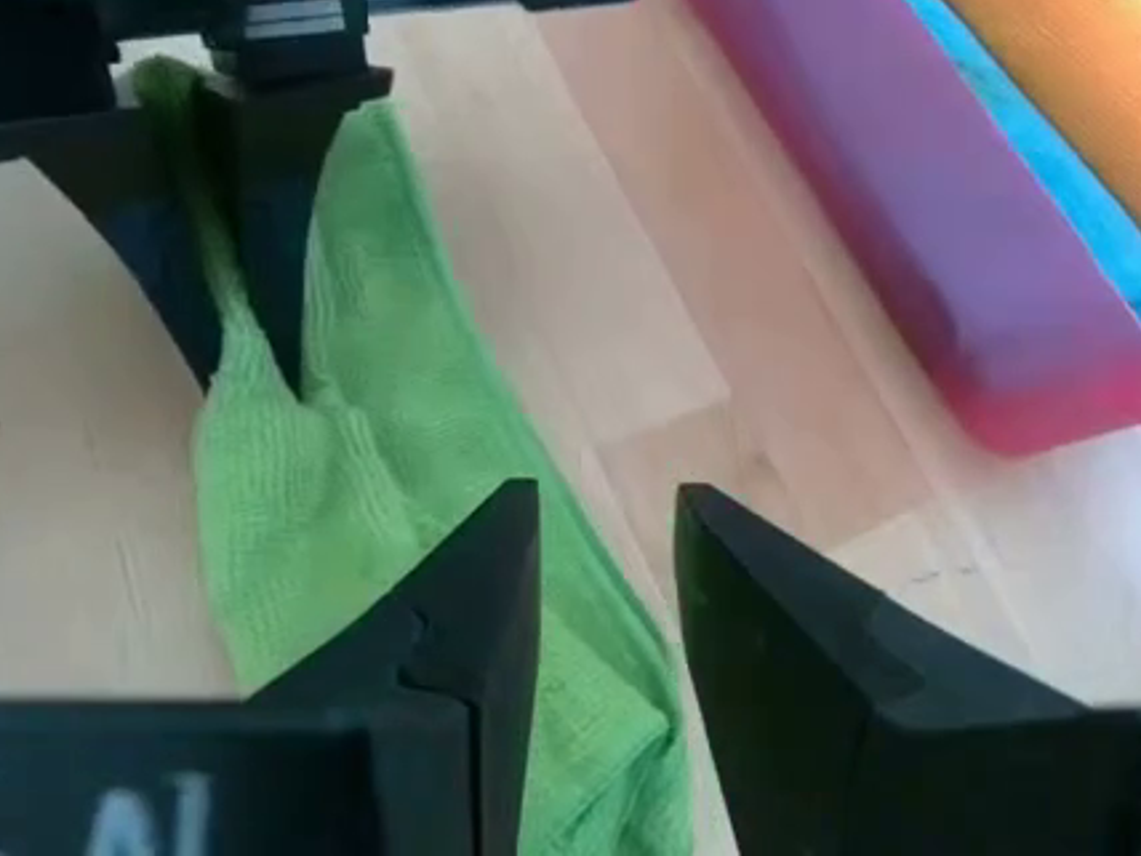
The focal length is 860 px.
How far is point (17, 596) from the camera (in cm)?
17.0
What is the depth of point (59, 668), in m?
0.167
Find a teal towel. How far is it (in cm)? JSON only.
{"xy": [1139, 273], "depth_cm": 26.1}
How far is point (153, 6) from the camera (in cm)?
15.0
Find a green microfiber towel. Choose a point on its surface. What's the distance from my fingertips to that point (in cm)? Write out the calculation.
Where the fingertips would meet: at (621, 522), depth ≈ 10.9 cm
Green microfiber towel: at (345, 470), depth ≈ 19.2 cm
Forward = object depth - fingertip depth = 19.2 - 10.9 = 8.3 cm
Right of the fingertips ≈ -5.3 cm
Down from the fingertips ≈ 0.3 cm
Distance = √(forward² + right² + down²) = √(8.3² + (-5.3)² + 0.3²) = 9.9 cm
